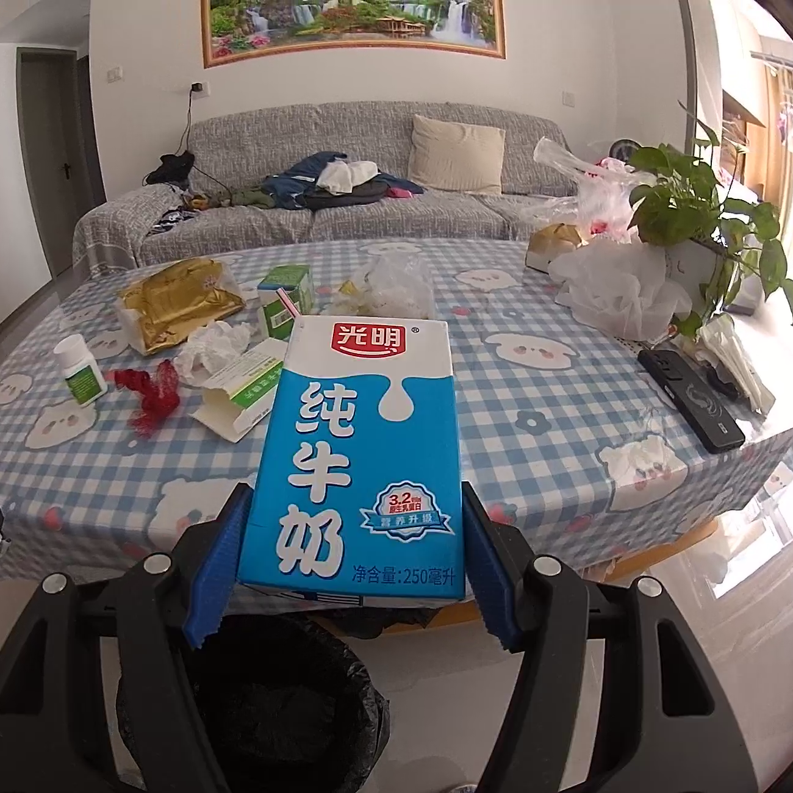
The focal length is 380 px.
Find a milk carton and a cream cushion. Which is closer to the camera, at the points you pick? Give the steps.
Milk carton: pixel (355, 452), depth ≈ 11.4 cm
Cream cushion: pixel (454, 152), depth ≈ 133.9 cm
Comparison: 11.4 < 133.9
Closer: milk carton
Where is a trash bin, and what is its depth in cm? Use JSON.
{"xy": [249, 702], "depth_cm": 41.8}
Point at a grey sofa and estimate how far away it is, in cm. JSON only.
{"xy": [286, 135], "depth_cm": 139.8}
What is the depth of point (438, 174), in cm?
139.3
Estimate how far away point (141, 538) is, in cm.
22.2
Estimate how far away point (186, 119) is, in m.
1.379
